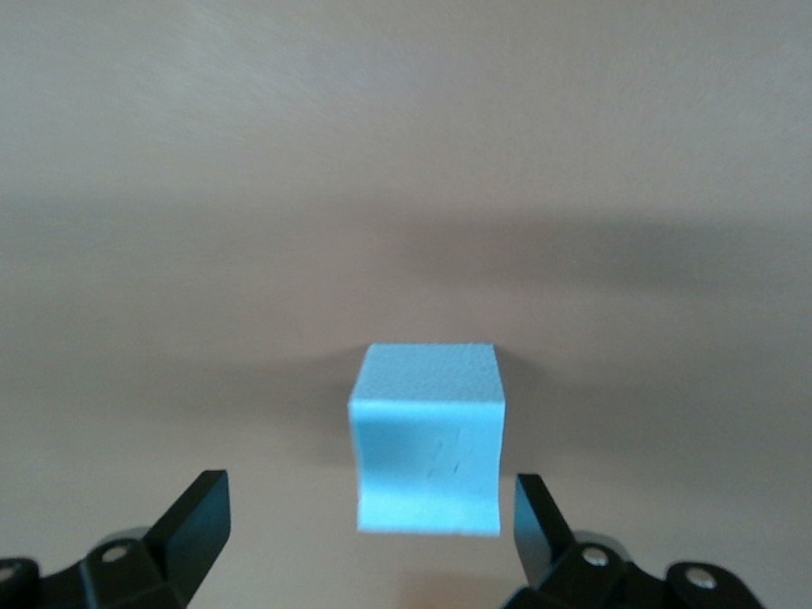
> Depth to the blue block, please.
0.187 metres.
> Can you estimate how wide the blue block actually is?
0.057 metres.
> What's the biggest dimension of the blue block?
0.083 metres.
